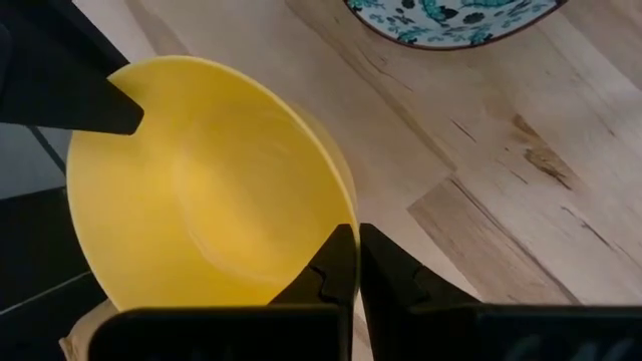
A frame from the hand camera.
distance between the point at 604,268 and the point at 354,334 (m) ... 0.175
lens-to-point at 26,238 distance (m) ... 1.686
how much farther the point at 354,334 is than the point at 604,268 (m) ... 0.083
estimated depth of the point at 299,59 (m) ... 0.228
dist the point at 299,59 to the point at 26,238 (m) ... 2.164
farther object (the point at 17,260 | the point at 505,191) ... point at 17,260
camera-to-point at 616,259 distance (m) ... 0.178
